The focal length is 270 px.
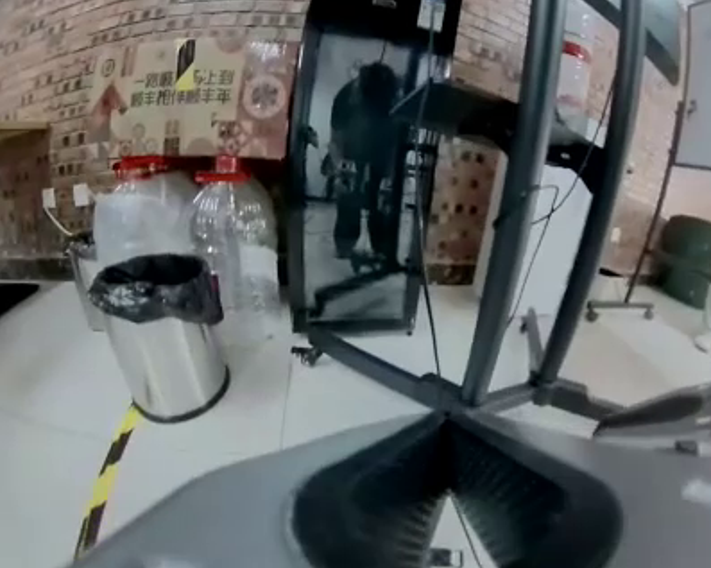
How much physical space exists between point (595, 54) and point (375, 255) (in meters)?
1.552

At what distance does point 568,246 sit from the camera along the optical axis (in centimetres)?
79.0

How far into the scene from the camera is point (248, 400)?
1.909ft

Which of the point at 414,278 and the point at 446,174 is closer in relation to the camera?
the point at 414,278

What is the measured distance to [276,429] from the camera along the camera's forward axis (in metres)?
0.515

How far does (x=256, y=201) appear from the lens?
2.172ft

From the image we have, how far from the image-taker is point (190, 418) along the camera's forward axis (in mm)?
517

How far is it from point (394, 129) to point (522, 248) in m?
0.463

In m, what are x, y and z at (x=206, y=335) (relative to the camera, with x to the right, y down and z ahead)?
(-0.314, 0.106, 0.557)

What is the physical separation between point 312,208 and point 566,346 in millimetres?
649

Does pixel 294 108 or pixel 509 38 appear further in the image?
pixel 509 38

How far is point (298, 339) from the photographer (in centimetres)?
80.2

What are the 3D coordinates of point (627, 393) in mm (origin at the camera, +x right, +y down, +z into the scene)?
(763, 334, 495)

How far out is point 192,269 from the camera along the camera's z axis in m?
0.586

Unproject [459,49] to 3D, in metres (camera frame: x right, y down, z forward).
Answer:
(0.346, -0.925, 0.797)

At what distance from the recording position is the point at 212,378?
568mm

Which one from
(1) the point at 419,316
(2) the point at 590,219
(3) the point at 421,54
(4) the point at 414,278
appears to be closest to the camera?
(2) the point at 590,219

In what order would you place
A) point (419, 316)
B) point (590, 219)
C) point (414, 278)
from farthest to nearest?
point (419, 316) → point (414, 278) → point (590, 219)

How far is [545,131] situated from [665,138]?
2.059 metres

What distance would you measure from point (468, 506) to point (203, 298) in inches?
20.52

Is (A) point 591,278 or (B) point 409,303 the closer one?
(A) point 591,278

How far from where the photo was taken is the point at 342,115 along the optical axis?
0.582 meters

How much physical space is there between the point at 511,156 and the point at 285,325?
77.6 centimetres
